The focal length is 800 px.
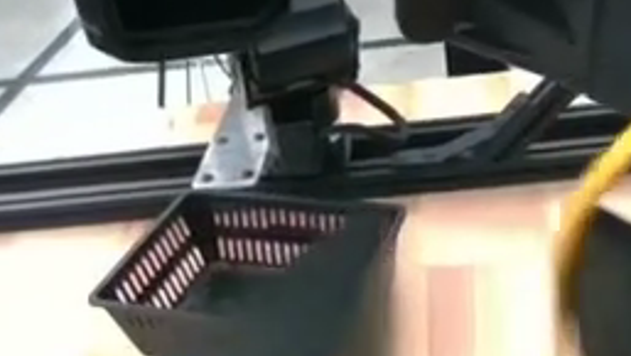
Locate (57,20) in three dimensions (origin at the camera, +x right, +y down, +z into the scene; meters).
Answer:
(-1.086, -0.677, 3.473)

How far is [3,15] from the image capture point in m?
3.68

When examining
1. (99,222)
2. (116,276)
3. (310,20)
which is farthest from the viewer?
(99,222)

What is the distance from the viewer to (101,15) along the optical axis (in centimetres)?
14.5

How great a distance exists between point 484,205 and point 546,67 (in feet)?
1.43

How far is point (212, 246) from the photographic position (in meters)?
0.54

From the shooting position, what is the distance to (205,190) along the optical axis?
1.748 feet

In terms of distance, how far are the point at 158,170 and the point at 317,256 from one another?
0.57 m

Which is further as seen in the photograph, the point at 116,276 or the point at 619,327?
the point at 116,276

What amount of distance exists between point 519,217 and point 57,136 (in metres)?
0.41

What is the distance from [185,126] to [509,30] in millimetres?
588

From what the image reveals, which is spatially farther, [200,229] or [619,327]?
[200,229]

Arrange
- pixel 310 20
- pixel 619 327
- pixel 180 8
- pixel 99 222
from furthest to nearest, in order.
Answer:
pixel 99 222, pixel 310 20, pixel 180 8, pixel 619 327

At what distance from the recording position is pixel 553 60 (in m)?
0.12

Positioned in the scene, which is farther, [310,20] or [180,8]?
[310,20]

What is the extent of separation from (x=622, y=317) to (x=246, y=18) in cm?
9.8

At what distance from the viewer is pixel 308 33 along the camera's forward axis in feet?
1.68

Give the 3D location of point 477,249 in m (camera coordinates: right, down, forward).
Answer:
(0.106, 0.046, 0.516)

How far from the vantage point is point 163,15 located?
15.3cm

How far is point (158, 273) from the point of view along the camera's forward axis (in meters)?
0.51

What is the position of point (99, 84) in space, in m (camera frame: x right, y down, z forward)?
(-0.738, -0.330, 2.836)

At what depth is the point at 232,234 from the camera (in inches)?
21.10

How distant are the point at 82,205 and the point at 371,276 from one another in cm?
56.2
